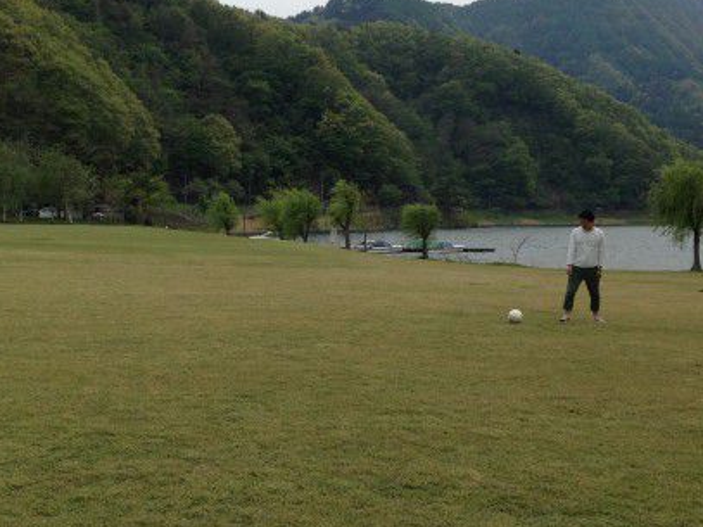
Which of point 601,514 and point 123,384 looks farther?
point 123,384

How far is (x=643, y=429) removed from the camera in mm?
8282

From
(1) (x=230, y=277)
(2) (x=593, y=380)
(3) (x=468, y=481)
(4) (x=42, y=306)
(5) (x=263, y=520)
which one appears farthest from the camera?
(1) (x=230, y=277)

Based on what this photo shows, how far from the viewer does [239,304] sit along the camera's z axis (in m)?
17.6

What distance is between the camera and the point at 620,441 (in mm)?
7814

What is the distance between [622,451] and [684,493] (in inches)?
39.0

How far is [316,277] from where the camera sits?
27879 mm

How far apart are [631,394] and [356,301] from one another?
391 inches

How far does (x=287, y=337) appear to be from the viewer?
13.0 m

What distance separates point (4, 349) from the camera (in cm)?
1099

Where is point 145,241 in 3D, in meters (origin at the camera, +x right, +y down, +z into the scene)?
(-12.83, -1.38, 49.12)

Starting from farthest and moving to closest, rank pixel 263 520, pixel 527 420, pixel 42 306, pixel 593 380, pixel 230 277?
pixel 230 277 → pixel 42 306 → pixel 593 380 → pixel 527 420 → pixel 263 520

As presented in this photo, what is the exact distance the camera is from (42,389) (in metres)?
8.77

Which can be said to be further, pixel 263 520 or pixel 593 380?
pixel 593 380

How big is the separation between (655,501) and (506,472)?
1.09 metres

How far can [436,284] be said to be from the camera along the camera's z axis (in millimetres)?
26509

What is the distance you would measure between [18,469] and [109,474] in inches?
29.5

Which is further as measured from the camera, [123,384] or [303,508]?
[123,384]

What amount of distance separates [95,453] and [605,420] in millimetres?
5076

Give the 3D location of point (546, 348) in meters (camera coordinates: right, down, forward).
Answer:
(3.03, 1.31, 13.04)

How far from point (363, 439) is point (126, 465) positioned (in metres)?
2.16

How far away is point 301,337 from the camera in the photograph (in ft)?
43.0

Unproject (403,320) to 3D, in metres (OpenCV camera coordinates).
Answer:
(0.97, 1.08, 15.66)
